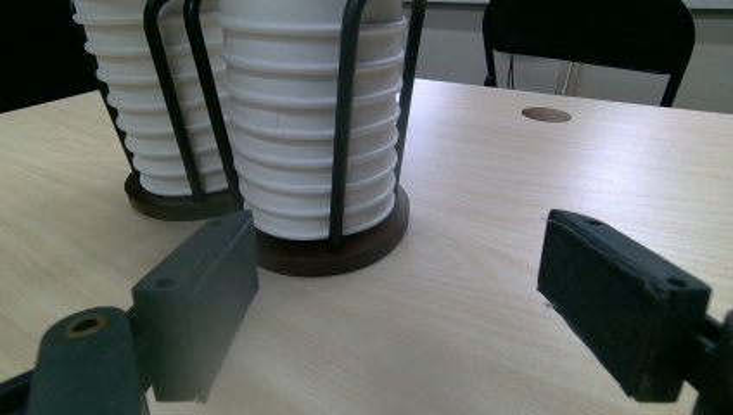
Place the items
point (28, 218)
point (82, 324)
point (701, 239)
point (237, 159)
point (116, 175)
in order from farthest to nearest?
point (116, 175) > point (28, 218) > point (701, 239) > point (237, 159) > point (82, 324)

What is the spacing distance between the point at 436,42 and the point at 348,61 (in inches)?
59.42

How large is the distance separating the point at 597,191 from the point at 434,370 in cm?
19.3

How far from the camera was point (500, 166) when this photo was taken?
294 millimetres

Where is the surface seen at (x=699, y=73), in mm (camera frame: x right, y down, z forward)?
(1048, -420, 1174)

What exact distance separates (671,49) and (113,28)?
91.7cm

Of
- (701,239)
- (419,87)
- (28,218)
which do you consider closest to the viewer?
(701,239)

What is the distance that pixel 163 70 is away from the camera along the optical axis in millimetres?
189

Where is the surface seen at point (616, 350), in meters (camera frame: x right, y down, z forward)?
(0.050, 0.028, 0.074)

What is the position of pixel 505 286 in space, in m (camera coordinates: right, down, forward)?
(0.069, 0.039, 0.184)

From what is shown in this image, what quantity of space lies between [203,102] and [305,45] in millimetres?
97

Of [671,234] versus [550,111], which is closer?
[671,234]

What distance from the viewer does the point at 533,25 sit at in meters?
0.865

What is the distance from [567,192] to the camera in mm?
259

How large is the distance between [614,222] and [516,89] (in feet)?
4.463

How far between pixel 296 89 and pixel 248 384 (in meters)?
0.117

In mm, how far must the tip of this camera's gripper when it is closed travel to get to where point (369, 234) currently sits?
90

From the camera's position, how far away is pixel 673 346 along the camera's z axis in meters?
0.066

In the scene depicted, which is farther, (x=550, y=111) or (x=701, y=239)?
(x=550, y=111)

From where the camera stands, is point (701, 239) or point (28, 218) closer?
point (701, 239)

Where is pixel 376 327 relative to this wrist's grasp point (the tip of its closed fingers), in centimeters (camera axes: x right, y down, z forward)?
(-0.4, 4.6, 5.2)

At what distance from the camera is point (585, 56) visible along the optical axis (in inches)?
32.68

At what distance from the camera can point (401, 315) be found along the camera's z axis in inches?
6.68

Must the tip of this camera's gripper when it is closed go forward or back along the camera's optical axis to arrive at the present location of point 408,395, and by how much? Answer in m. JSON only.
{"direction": "forward", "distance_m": 0.025}

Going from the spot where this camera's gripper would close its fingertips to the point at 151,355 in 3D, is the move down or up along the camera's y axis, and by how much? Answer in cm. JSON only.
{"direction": "down", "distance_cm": 2.0}

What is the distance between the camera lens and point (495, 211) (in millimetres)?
240

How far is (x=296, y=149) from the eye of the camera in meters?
0.166
